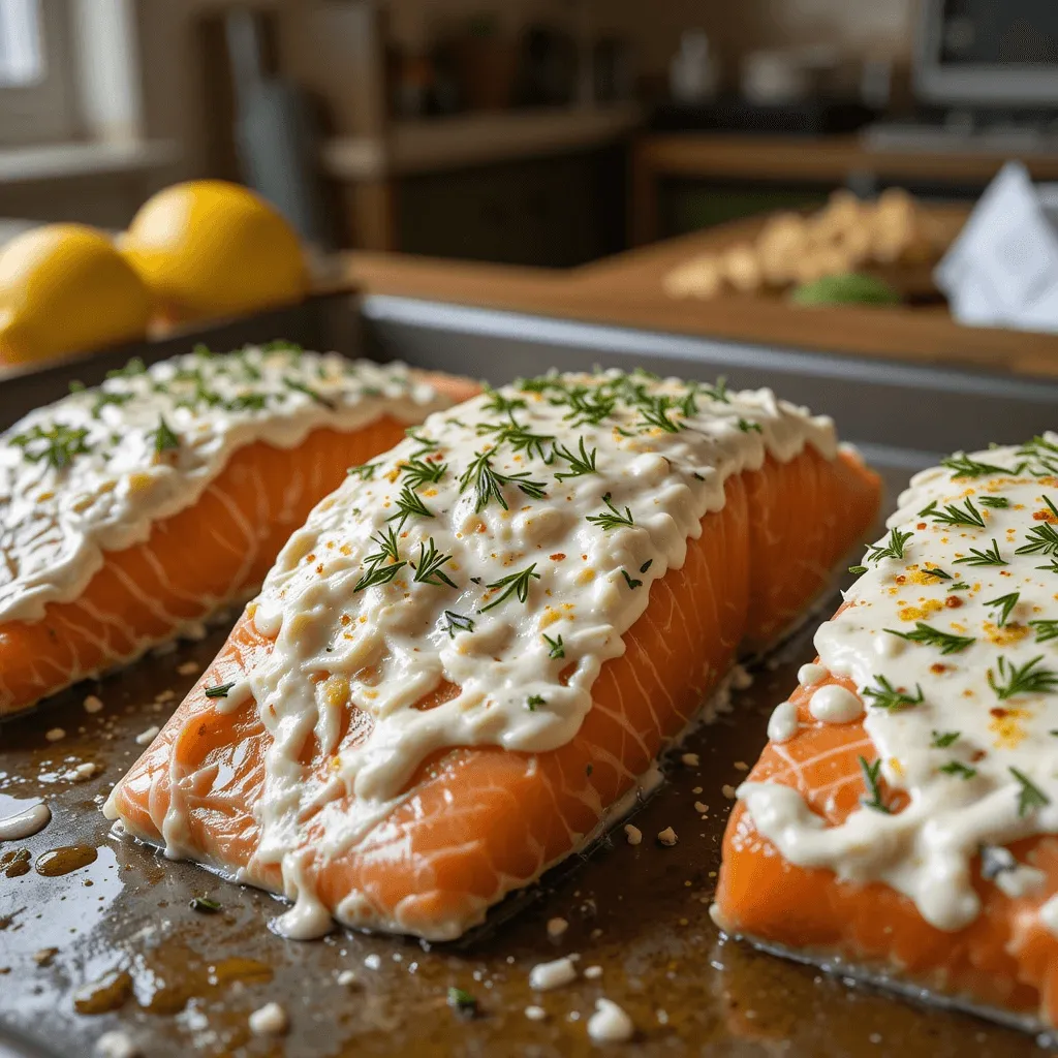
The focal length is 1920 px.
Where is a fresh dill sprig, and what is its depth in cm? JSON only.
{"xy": [495, 483], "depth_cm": 33.3}
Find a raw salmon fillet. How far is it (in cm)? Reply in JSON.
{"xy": [484, 783], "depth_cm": 29.7}
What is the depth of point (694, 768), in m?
0.331
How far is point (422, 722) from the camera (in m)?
0.300
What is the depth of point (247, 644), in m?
0.328
